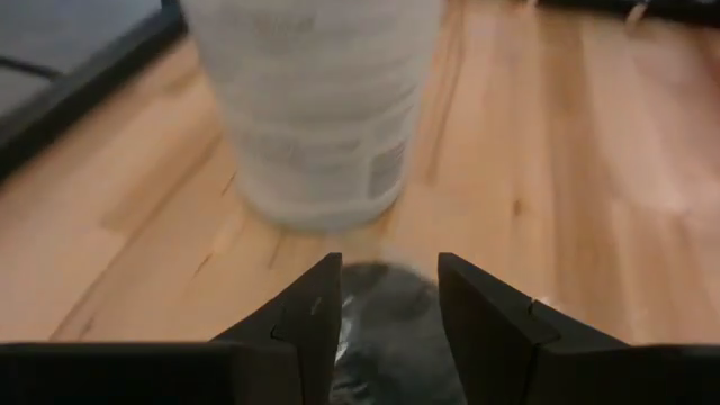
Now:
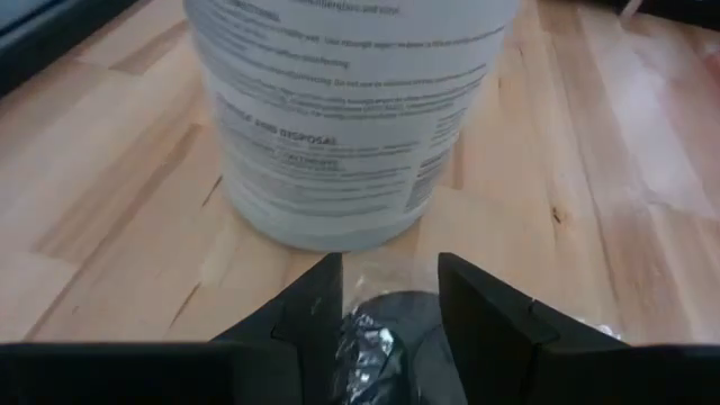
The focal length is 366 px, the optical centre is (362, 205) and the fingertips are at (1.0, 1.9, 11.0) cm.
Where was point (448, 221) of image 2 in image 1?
[419, 210]
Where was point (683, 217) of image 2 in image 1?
[645, 213]
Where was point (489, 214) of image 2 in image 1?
[456, 205]
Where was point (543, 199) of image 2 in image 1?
[507, 194]
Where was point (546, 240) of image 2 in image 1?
[504, 227]
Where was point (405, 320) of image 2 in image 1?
[376, 290]
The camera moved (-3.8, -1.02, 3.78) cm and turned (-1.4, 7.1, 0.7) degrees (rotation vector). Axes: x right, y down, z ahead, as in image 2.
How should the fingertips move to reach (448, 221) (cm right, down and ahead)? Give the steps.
Match in image 1: (419, 210)
Lens distortion: small
Without the rotation = (419, 210) rotated by (1.4, -7.1, -0.7) degrees = (373, 201)
Disparity in x = 373 - 448 = -75 px
Pixels from centre = 373 - 362 = 11 px
Depth = (focal length · move right - pixels from centre · move ahead) / disparity = (366 · (-3.8) - 11 · 3.78) / (-75) = (-1390.8 - 41.58) / (-75) = -1432.38 / (-75) = 19.1 cm
Right of the camera = (x - centre x) · depth / focal length = (448 - 362) · 19.1 / 366 = 4.5 cm
Down from the camera = (y - centre y) · depth / focal length = (221 - 205) · 19.1 / 366 = 0.8 cm
From the fingertips = (right, down, depth) - fingertips = (4.5, 0.8, 19.1) - (1.0, 1.9, 11.0) = (3.5, -1.1, 8.1) cm
If I closed now, would that point be between the fingertips? no
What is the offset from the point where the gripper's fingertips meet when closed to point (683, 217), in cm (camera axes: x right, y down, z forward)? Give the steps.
Match in image 1: (645, 213)
Lens distortion: small
Without the rotation = (645, 213) rotated by (1.4, -7.1, -0.7) degrees = (579, 201)
Disparity in x = 579 - 683 = -104 px
Pixels from centre = 579 - 362 = 217 px
Depth = (focal length · move right - pixels from centre · move ahead) / disparity = (366 · (-3.8) - 217 · 3.78) / (-104) = (-1390.8 - 820.26) / (-104) = -2211.06 / (-104) = 21.3 cm
Right of the camera ≈ 19.0 cm
Down from the camera ≈ 0.7 cm
From the fingertips = (right, down, depth) - fingertips = (19.0, 0.7, 21.3) - (1.0, 1.9, 11.0) = (18.0, -1.2, 10.3) cm
If I closed now, would that point be between the fingertips? no
